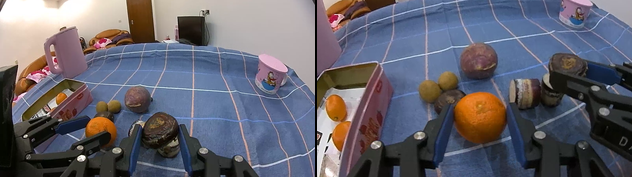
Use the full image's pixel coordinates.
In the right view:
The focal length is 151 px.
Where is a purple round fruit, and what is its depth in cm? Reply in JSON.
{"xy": [478, 60], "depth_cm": 18.3}
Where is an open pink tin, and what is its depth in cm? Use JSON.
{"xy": [378, 97], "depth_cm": 14.9}
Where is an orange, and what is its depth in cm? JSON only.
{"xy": [480, 117], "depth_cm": 11.0}
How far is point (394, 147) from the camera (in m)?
0.067
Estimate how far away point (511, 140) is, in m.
0.137
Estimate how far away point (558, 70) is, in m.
0.119
